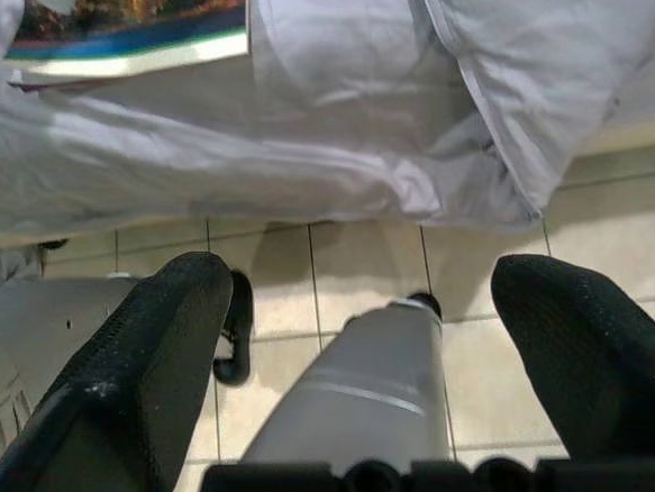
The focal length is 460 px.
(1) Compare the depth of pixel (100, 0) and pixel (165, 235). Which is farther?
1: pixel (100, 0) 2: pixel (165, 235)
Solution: 2
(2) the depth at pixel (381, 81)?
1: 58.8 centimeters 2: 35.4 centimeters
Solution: 2
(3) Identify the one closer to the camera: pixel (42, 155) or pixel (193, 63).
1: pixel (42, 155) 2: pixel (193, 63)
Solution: 2
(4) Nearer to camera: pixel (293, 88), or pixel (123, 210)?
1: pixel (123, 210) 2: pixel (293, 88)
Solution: 2
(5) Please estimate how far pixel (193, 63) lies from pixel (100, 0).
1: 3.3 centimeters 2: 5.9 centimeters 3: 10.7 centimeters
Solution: 3
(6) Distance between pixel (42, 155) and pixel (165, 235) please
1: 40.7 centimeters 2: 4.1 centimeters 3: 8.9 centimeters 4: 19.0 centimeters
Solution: 1
